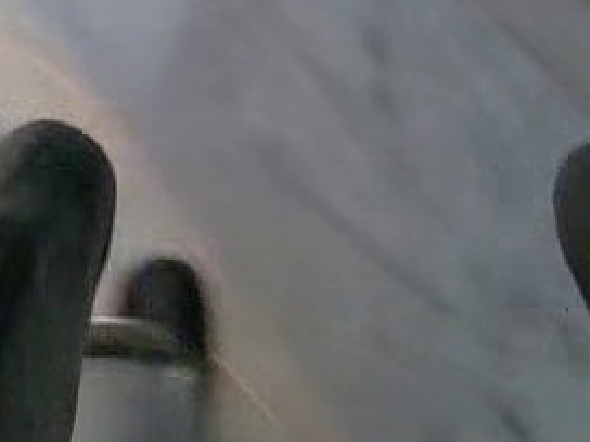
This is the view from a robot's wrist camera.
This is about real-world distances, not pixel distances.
Input: Say how far the spot at (482,83) is from the spot at (92,248).
Output: 57.9 centimetres
Input: Compute the depth of the spot at (482,83) in camera coordinates.
Output: 63.6 centimetres
Input: camera to the spot at (313,24) distance pls
Output: 62.8 centimetres
